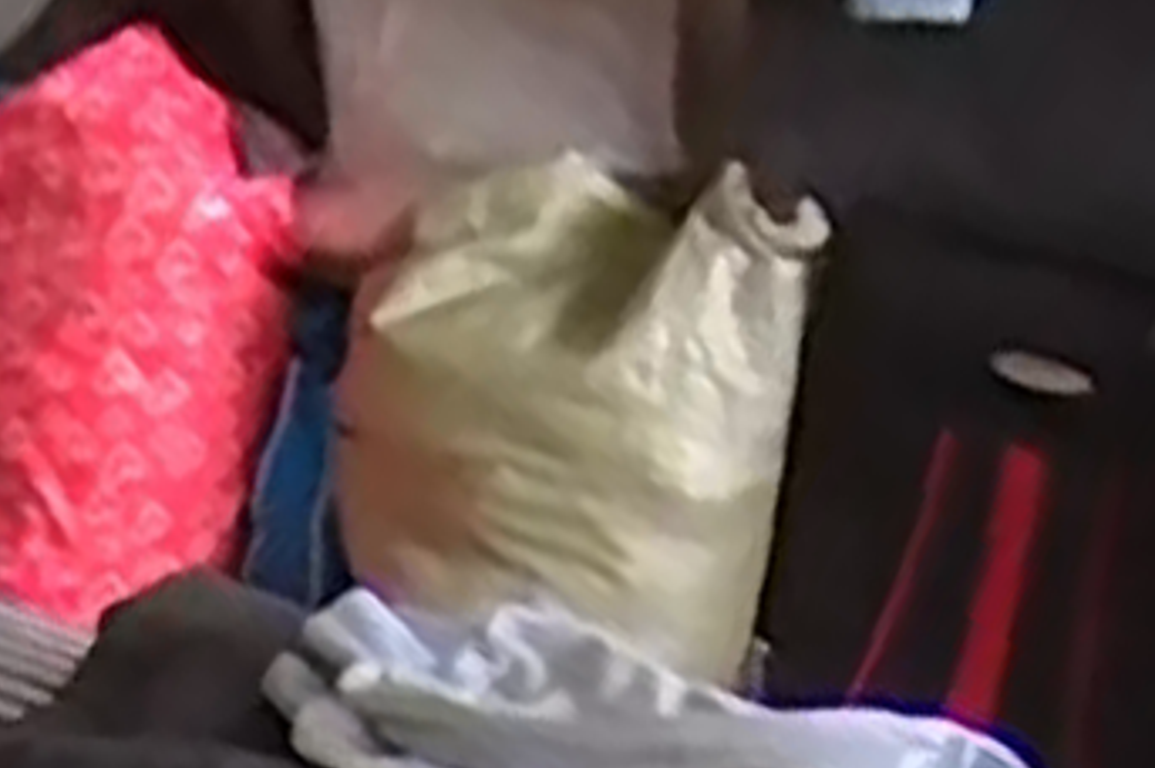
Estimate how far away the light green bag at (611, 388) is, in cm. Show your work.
Opposite edges: (743, 167), (655, 660)
Real size ≈ 36.2 cm
Size in pixels = √((743 − 655)² + (660 − 167)²) = 501 px
Focal length ≈ 2460 px
Depth = focal length × real size / size in pixels = 2460 × 36.2 / 501 = 177.7 cm
